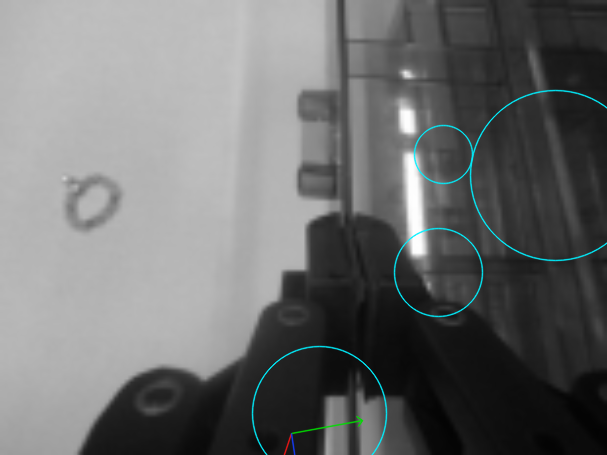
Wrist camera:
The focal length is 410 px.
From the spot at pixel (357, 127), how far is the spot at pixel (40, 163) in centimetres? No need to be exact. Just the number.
17

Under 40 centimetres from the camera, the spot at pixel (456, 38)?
yep

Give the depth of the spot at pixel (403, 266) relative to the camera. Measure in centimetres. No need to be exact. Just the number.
8

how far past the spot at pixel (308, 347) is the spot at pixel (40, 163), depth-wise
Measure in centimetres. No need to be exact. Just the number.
15

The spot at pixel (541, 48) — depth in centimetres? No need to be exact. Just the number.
24

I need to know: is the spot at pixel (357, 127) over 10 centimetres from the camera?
yep

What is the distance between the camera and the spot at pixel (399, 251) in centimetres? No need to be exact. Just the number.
9

